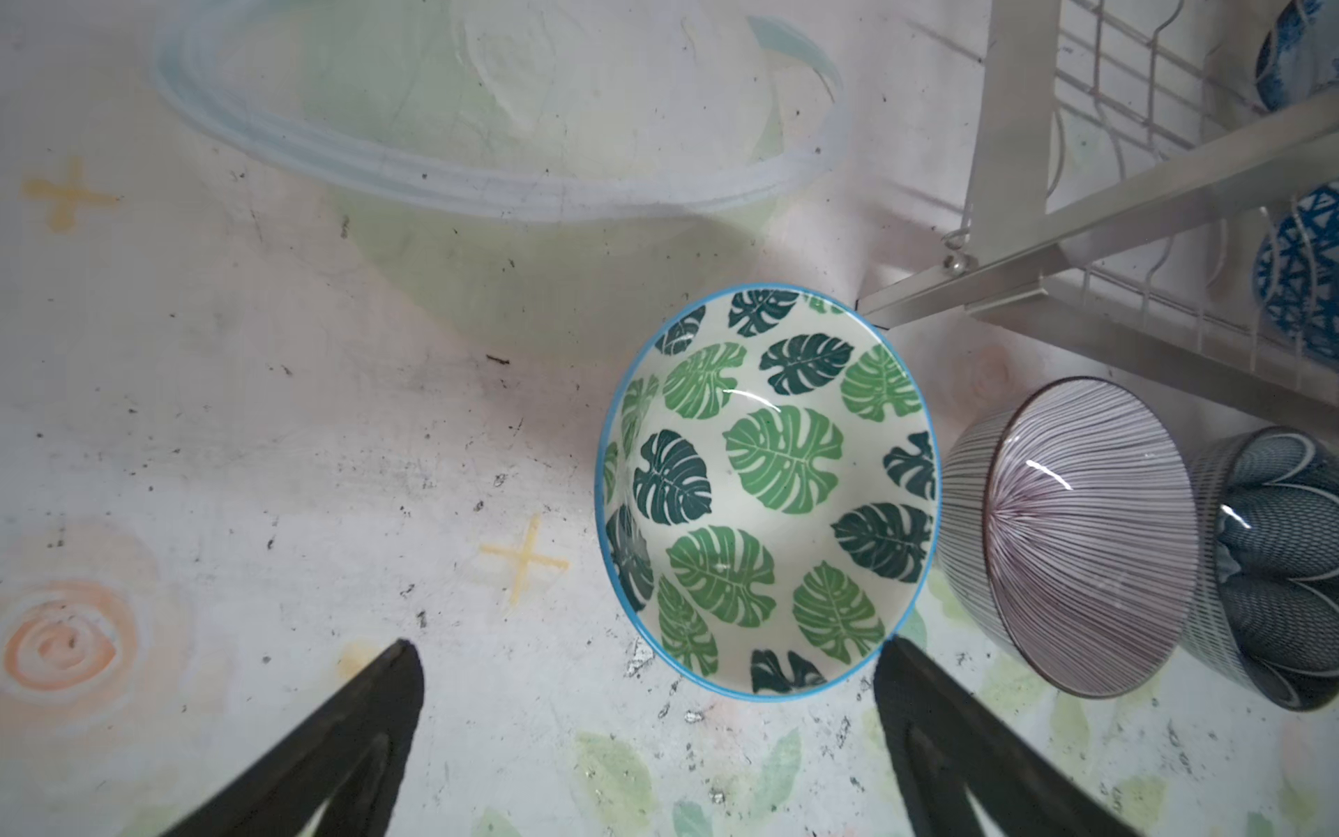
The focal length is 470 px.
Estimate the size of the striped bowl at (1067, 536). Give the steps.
True size ≈ 11.5 cm
Opposite edges: (1007, 407), (1147, 678)
Size in pixels = √((1147 - 1007)² + (678 - 407)²) = 305 px
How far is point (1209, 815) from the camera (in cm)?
26.5
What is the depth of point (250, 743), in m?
0.155
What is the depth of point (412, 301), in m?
0.177
